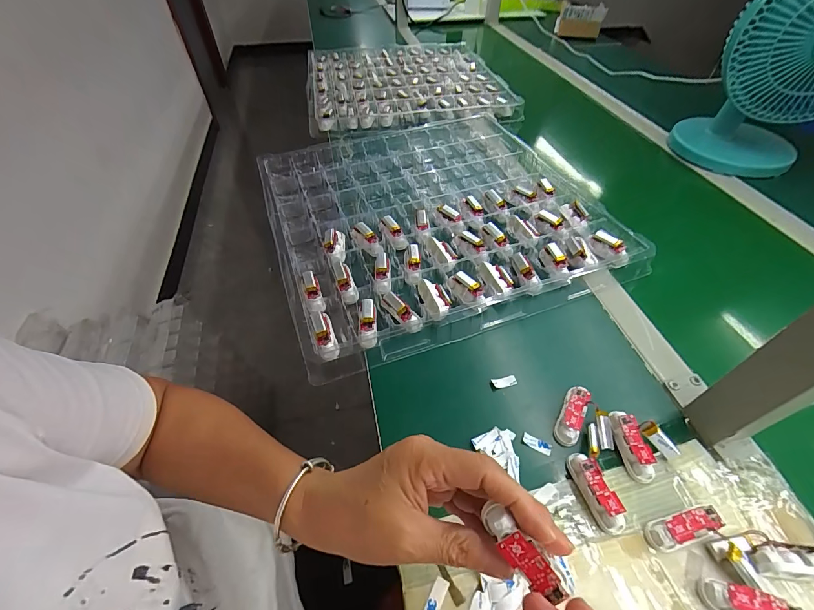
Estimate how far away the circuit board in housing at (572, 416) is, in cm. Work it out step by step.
Opposite edges: (581, 386), (562, 446)
Actual size ≈ 6.0 cm
Size in pixels = √((581 − 562)² + (446 − 386)²) = 63 px
Focal length ≈ 360 px
Depth = focal length × actual size / size in pixels = 360 × 6.0 / 63 = 34.3 cm
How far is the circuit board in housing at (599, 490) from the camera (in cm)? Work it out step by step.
Opposite edges: (573, 453), (621, 533)
Actual size ≈ 7.9 cm
Size in pixels = √((621 − 573)² + (533 − 453)²) = 93 px
Depth = focal length × actual size / size in pixels = 360 × 7.9 / 93 = 30.6 cm
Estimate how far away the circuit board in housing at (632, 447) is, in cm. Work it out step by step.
Opposite edges: (615, 411), (650, 482)
Actual size ≈ 7.3 cm
Size in pixels = √((650 − 615)² + (482 − 411)²) = 79 px
Depth = focal length × actual size / size in pixels = 360 × 7.3 / 79 = 33.3 cm
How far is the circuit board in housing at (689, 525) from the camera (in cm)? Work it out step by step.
Opposite edges: (646, 541), (720, 516)
Actual size ≈ 6.2 cm
Size in pixels = √((720 − 646)² + (541 − 516)²) = 78 px
Depth = focal length × actual size / size in pixels = 360 × 6.2 / 78 = 28.6 cm
